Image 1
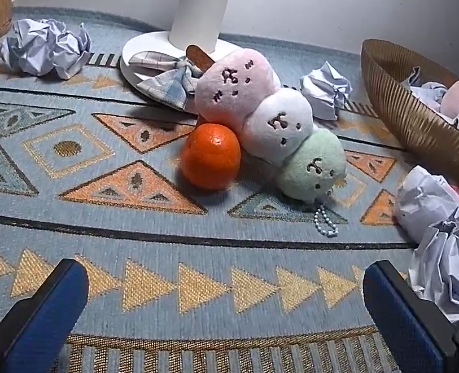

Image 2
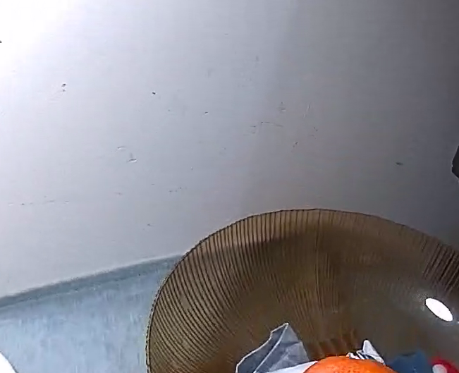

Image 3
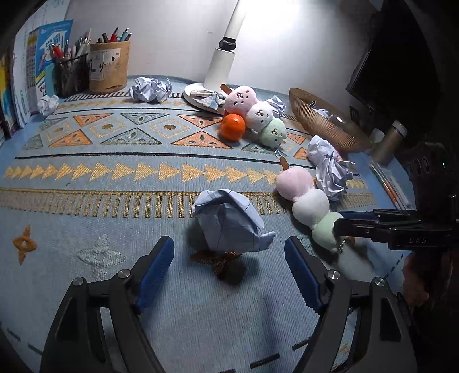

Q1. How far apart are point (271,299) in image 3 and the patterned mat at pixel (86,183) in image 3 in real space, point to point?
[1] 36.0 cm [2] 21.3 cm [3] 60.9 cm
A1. 2

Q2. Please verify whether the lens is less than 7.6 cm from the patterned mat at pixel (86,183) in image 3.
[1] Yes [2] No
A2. 2

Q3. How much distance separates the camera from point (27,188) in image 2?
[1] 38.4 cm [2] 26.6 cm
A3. 2

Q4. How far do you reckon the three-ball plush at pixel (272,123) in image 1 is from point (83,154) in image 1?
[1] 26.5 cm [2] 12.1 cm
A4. 2

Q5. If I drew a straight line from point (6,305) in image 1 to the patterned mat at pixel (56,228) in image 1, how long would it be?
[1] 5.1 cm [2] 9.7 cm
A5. 1

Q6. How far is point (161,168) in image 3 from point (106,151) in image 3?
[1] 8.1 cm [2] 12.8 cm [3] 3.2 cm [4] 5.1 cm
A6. 1

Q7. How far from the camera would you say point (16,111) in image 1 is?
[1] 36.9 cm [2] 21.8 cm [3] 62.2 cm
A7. 2

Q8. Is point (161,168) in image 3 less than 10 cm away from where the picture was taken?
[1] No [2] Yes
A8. 1

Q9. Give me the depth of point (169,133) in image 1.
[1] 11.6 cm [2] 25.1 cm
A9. 2

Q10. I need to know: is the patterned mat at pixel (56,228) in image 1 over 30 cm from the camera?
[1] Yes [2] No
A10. 2

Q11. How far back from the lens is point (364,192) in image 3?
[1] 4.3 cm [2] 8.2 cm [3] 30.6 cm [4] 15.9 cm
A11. 3

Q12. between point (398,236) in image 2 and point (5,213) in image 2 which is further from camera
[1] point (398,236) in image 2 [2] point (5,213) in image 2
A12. 1

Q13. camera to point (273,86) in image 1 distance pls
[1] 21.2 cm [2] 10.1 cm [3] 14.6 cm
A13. 1

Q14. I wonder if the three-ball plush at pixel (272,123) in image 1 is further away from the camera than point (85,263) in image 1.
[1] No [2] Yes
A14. 2

